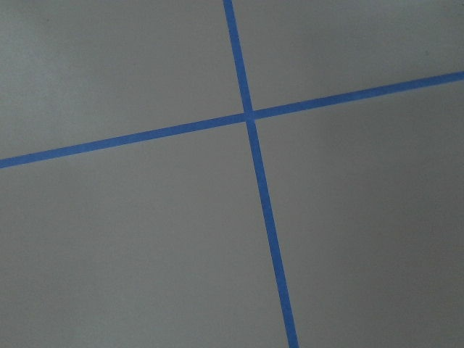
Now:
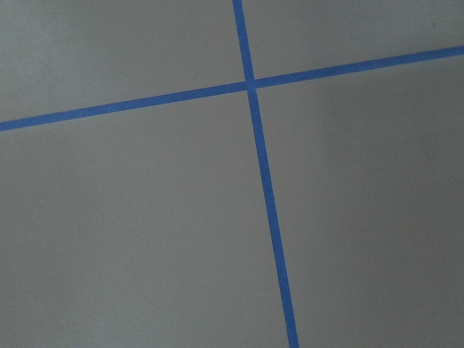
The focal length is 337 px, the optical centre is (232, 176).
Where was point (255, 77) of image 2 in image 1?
[254, 109]
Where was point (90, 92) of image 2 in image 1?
[93, 127]
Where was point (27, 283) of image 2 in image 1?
[32, 319]
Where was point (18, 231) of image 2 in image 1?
[22, 266]
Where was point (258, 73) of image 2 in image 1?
[257, 106]
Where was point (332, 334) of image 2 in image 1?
out of view
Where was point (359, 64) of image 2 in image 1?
[355, 93]
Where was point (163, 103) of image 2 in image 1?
[164, 136]
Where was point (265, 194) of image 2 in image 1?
[267, 224]
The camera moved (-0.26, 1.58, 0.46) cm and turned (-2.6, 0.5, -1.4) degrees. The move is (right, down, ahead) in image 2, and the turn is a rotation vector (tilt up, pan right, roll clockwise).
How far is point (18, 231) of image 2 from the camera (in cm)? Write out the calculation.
In image 1: (22, 266)
Lens distortion: small
Without the rotation = (22, 266) rotated by (2.6, -0.5, 1.4) degrees = (18, 245)
Parallax in y = 245 − 231 = 14 px
Pixels from centre = 245 − 176 = 69 px
Depth = (focal length × move down − pixels from centre × move ahead) / parallax = (337 × 1.58 − 69 × 0.46) / 14 = (532.46 − 31.74) / 14 = 500.72 / 14 = 35.8 cm
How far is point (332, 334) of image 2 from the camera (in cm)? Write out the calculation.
In image 1: out of view, so can't triangulate
Depth by eye ≈ 34.3 cm
